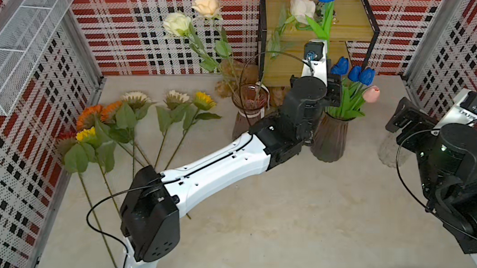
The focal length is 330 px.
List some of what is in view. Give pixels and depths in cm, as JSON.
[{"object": "dark pink ribbed vase", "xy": [331, 148], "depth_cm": 96.1}, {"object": "cream rose", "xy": [208, 3], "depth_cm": 78.0}, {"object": "pink tulip", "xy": [371, 95], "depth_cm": 76.9}, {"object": "pale green rose", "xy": [177, 23], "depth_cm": 80.1}, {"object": "small yellow daisy", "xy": [83, 133], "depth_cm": 100.9}, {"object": "yellow daisy flower", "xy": [202, 101], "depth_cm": 110.2}]
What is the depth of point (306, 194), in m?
0.955
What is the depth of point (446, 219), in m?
0.470
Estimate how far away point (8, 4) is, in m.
0.805
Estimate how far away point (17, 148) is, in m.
0.843
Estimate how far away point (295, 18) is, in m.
0.818
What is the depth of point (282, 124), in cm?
60.8
